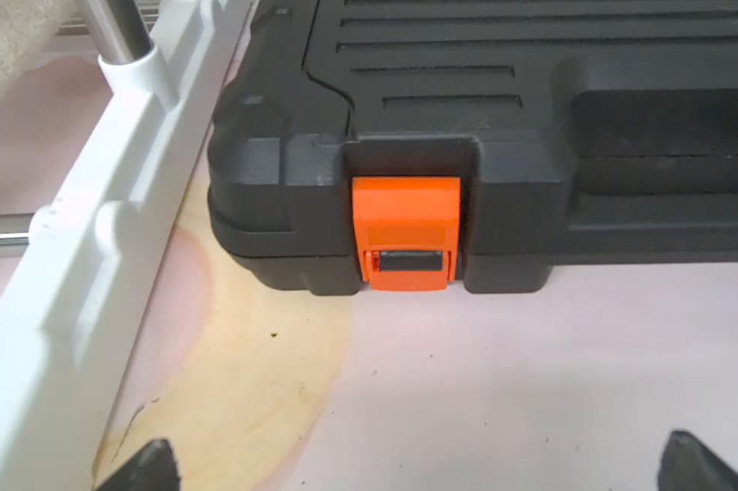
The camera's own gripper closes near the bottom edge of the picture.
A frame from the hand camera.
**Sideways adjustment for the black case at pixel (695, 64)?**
right 10.7 centimetres

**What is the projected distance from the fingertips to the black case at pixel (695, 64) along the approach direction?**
13.1 centimetres

